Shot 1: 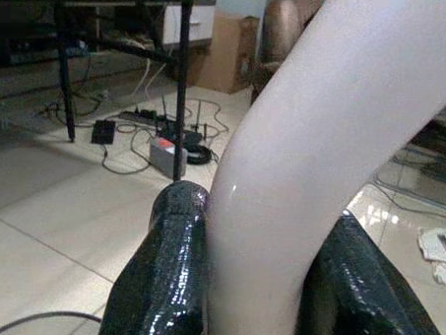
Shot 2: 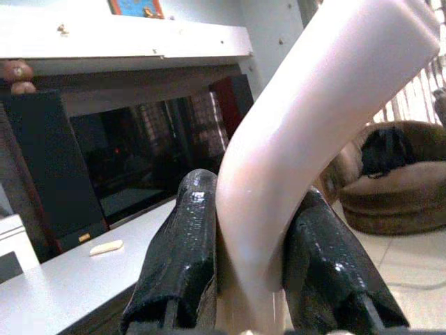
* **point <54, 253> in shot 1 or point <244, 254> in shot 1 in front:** Point <244, 254> in shot 1.
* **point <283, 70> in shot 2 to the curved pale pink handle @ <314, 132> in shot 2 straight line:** 16 millimetres.
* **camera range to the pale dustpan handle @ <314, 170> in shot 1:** 60 millimetres.
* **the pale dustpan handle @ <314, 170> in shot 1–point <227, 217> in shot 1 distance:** 17 millimetres.
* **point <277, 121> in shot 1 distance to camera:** 62 millimetres.
